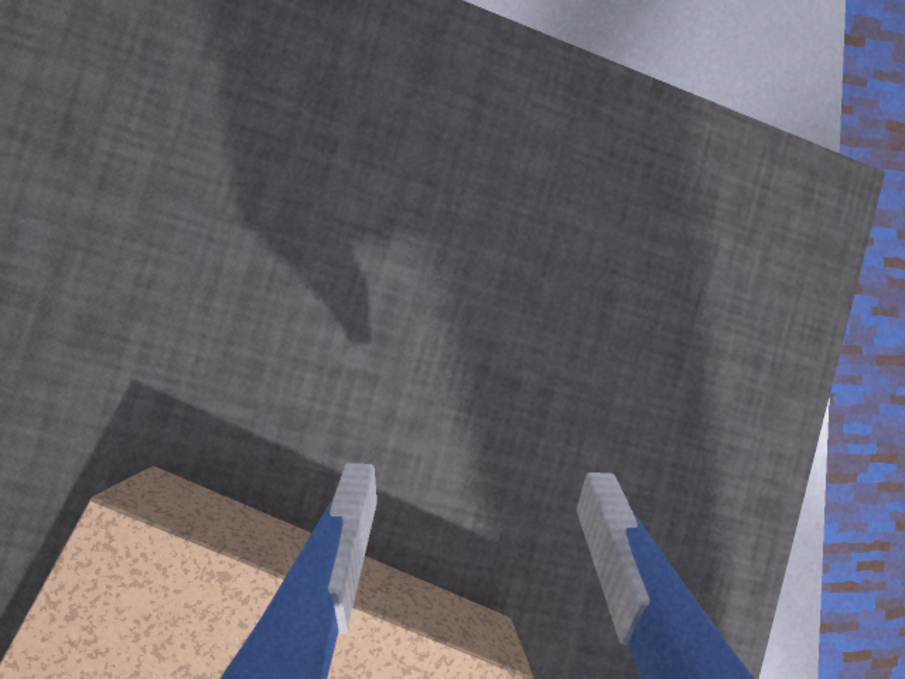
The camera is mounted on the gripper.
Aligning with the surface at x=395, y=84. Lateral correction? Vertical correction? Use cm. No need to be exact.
3 cm to the left and 12 cm up should do it.

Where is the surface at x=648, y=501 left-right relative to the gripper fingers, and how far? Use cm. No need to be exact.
It's 8 cm to the right.

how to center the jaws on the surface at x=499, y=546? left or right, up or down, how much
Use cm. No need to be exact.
I'd say 1 cm to the right and 7 cm down.

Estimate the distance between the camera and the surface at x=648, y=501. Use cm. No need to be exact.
Maybe 17 cm.

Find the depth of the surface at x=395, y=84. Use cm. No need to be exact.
I'd estimate 16 cm.

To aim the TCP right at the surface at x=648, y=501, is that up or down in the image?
Head down to aim at the surface at x=648, y=501.

